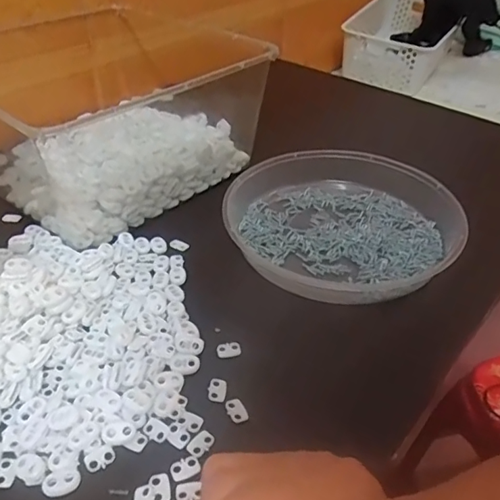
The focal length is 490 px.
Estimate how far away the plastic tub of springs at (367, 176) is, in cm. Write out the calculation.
Edge pixels: (223, 224), (468, 224)
Real span ≈ 25.1 cm
Span in the image = 468 - 223 = 245 px
Depth = focal length * real span / span in the image = 490 * 25.1 / 245 = 50.2 cm
